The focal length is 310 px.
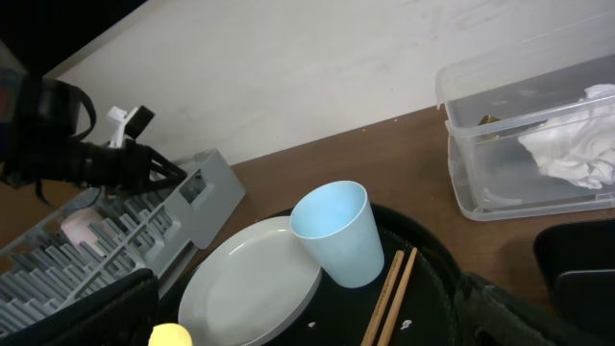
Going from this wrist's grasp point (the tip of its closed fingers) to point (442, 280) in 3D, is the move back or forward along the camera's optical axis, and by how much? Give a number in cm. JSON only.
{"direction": "forward", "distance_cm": 17.1}

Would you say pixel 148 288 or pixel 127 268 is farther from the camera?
pixel 127 268

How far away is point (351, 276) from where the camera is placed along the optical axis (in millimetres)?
291

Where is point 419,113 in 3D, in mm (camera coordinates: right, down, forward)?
(210, -106, 570)

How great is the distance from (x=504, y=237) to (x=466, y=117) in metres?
0.157

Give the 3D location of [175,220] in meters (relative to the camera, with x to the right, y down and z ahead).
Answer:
(-0.186, 0.070, 0.449)

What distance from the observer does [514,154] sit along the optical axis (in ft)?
0.891

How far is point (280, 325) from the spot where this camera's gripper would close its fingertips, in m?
0.227

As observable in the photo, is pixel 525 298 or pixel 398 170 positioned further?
pixel 398 170

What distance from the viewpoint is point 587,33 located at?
0.329 meters

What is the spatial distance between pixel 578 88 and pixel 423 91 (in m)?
0.231

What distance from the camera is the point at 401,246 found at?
321mm

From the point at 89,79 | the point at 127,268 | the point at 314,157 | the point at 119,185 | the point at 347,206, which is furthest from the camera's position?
the point at 89,79

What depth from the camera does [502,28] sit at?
1.569ft

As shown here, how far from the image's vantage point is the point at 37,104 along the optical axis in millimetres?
384

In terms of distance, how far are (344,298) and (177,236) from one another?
26.5 centimetres

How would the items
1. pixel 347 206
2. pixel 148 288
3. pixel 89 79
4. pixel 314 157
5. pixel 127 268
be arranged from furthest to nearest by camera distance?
pixel 89 79 > pixel 314 157 > pixel 127 268 > pixel 347 206 > pixel 148 288

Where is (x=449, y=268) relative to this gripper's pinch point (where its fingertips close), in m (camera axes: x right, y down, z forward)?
(0.122, 0.046, 0.166)

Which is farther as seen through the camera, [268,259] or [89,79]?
[89,79]

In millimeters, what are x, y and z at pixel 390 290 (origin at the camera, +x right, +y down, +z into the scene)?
(77, 107, 280)

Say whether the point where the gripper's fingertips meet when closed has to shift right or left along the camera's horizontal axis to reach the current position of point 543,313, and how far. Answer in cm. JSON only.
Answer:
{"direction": "right", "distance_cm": 5.2}

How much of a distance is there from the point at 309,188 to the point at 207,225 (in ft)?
0.572

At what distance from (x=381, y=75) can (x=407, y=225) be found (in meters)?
0.337

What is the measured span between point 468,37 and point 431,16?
67mm

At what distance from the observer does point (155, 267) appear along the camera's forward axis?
411mm

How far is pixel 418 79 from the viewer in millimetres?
552

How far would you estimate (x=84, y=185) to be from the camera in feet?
1.453
